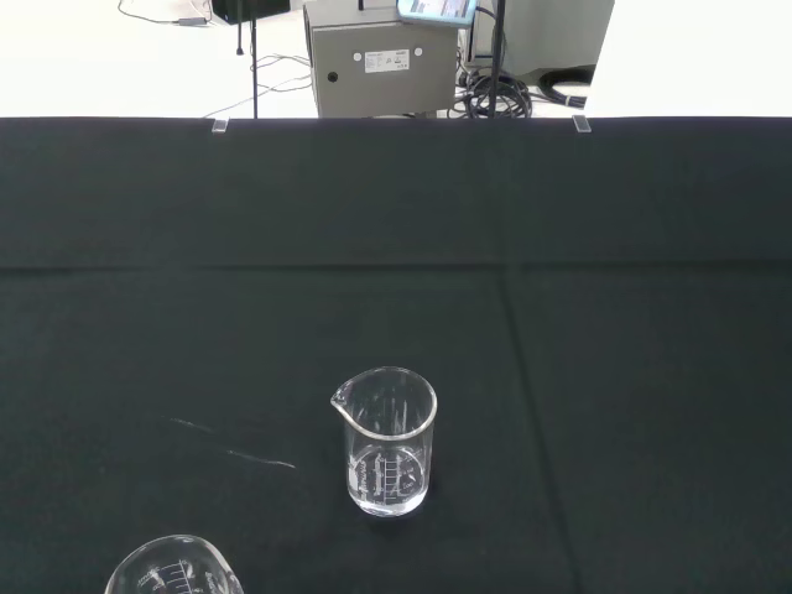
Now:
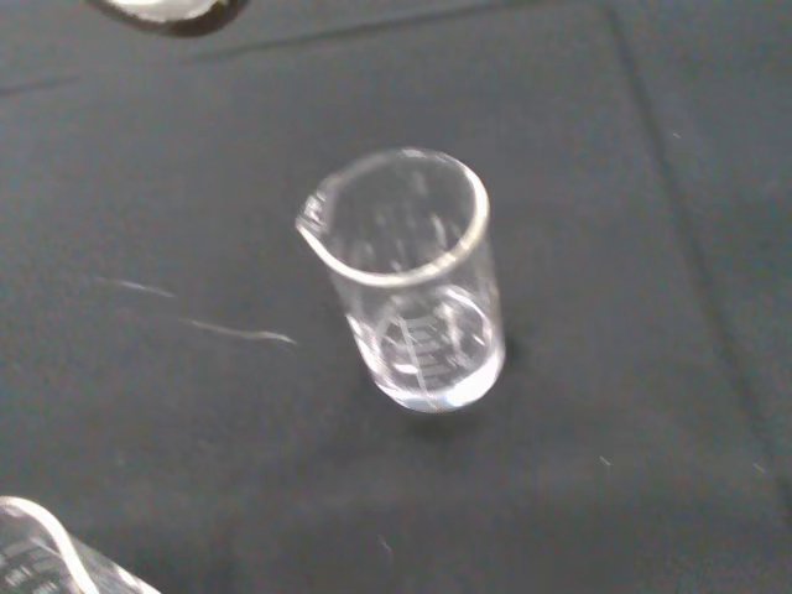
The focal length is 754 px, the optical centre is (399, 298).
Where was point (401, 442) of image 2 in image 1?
[366, 534]
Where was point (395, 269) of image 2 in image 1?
[376, 428]
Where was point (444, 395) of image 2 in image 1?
[392, 507]
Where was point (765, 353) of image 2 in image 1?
[572, 502]
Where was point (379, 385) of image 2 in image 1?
[354, 498]
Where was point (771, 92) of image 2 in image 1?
[589, 349]
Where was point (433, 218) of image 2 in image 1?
[404, 403]
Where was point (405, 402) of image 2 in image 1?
[367, 510]
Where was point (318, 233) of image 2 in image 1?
[341, 404]
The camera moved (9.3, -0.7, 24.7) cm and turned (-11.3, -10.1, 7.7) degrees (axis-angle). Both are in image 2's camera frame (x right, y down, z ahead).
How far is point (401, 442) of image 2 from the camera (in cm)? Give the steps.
In image 1: (366, 534)
Lens distortion: small
With the camera's turn undone = (366, 534) rotated by (11.3, 10.1, -7.7) degrees = (519, 373)
Disparity in x = 519 - 401 = 118 px
Pixels from centre = 519 - 399 = 120 px
Depth = (focal length · move right - pixels from centre · move ahead) / disparity = (754 · 9.3 - 120 · 24.7) / 118 = (7012.2 - 2964) / 118 = 4048.2 / 118 = 34.3 cm
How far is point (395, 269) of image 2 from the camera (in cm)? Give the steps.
In image 1: (376, 428)
Lens distortion: small
With the camera's turn undone = (376, 428) rotated by (11.3, 10.1, -7.7) degrees = (517, 272)
Disparity in x = 517 - 395 = 122 px
Pixels from centre = 517 - 399 = 118 px
Depth = (focal length · move right - pixels from centre · move ahead) / disparity = (754 · 9.3 - 118 · 24.7) / 122 = (7012.2 - 2914.6) / 122 = 4097.6 / 122 = 33.6 cm
